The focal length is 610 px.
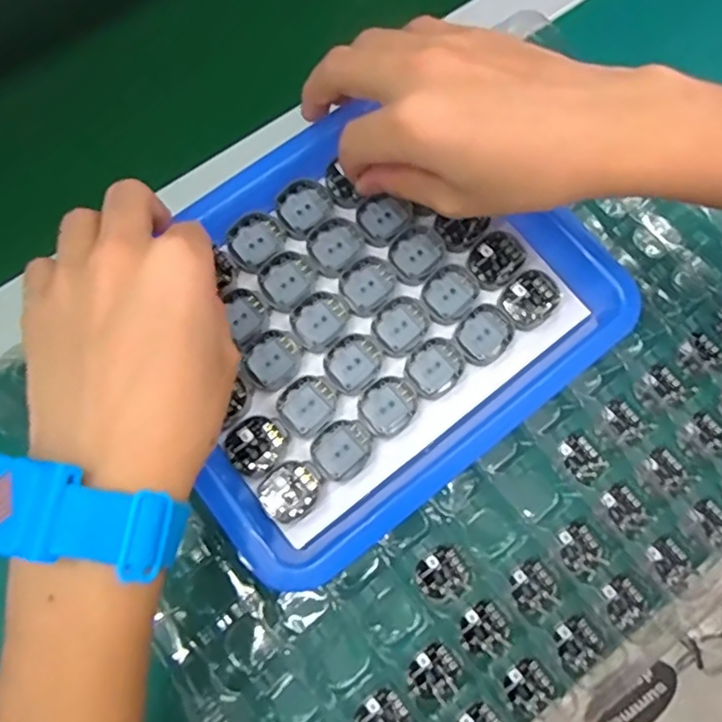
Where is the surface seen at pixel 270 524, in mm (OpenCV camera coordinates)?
(-41, 73, 271)

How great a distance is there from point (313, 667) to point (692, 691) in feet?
0.662

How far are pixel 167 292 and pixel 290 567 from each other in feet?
0.414

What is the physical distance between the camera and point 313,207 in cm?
30.3

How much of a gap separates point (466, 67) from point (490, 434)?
0.522ft

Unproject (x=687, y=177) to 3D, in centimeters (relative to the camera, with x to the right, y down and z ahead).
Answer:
(12.0, -6.8, 22.3)

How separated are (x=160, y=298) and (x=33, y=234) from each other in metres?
1.228

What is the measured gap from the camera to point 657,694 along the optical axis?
330 millimetres

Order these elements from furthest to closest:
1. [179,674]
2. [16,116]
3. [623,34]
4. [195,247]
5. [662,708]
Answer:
[16,116] > [623,34] > [662,708] > [179,674] > [195,247]

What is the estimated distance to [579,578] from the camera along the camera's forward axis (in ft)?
0.972

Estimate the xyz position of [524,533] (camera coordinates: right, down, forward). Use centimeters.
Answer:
(8.1, 8.5, 30.0)

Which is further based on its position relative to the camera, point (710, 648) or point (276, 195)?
point (710, 648)

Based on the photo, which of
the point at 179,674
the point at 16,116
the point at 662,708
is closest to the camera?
the point at 179,674

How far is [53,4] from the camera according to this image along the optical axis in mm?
958

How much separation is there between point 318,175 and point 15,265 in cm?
115.0

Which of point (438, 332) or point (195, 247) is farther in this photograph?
point (438, 332)

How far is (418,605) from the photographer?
294 millimetres

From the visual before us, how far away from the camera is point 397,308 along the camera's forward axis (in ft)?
0.961

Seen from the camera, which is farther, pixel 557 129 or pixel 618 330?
pixel 618 330

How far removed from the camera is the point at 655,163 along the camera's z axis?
0.221m

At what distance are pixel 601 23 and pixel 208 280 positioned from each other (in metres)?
0.426

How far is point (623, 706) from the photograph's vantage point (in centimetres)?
33.1

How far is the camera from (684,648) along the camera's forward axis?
1.111ft
